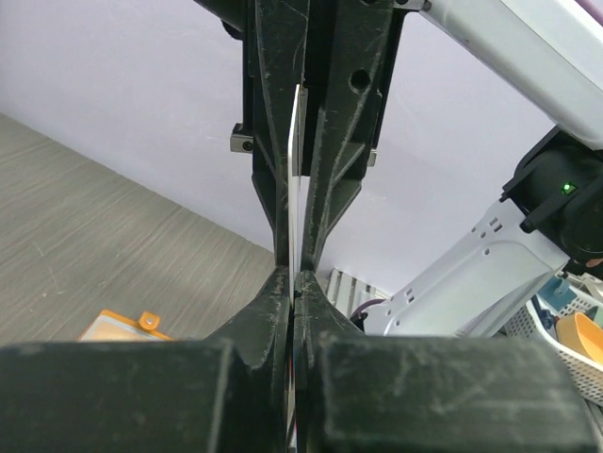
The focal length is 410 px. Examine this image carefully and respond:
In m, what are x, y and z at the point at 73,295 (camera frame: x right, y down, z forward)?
(-0.280, 0.085, 0.492)

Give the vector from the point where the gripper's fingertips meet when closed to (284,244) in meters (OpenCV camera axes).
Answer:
(-0.003, -0.012, 0.007)

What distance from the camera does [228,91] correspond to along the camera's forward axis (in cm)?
65.5

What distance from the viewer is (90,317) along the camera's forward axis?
479 mm

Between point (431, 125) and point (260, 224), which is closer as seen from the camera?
point (431, 125)

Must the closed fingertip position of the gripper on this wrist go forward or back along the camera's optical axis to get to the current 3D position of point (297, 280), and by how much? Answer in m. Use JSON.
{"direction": "back", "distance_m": 0.019}

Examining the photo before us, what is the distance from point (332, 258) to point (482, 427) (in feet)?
2.436

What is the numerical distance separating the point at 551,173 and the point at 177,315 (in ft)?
1.478

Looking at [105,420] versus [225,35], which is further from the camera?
[225,35]

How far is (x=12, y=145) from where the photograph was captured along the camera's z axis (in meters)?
0.664

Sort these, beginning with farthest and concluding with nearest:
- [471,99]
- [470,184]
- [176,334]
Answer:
[470,184] > [471,99] > [176,334]

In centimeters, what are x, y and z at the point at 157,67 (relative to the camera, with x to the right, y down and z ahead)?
(-23.4, -25.8, 65.8)

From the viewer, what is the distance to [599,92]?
10.32 inches

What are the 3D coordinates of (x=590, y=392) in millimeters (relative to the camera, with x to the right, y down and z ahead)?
(541, 310, 758)

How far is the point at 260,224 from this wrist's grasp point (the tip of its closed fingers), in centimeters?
60.2

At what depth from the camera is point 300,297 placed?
11.2 cm

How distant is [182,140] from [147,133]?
65 millimetres

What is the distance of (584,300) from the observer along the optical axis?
890 millimetres

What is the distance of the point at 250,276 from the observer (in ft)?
2.162

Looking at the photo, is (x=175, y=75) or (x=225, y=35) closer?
(x=225, y=35)

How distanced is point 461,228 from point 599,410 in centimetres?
47.1

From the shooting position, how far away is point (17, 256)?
502 millimetres

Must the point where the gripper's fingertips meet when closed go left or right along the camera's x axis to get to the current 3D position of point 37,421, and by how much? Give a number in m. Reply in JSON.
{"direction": "left", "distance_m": 0.016}

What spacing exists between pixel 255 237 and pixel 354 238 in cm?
18.3

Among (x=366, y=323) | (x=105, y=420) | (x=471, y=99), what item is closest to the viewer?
(x=105, y=420)

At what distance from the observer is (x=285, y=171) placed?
0.539ft

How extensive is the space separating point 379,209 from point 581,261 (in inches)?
15.98
